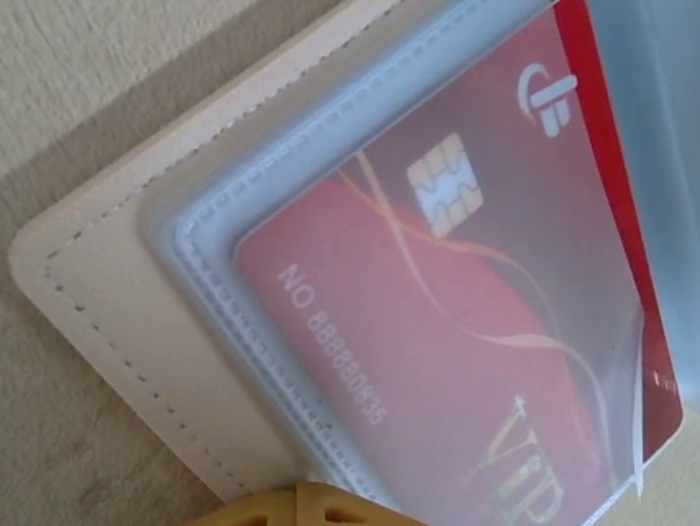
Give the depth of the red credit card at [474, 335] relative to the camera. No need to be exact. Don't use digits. Ninety millimetres
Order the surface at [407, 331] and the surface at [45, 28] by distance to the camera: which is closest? The surface at [45, 28]
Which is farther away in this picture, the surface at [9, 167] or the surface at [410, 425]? The surface at [410, 425]
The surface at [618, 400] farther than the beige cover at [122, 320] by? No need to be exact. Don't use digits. Forty-five millimetres
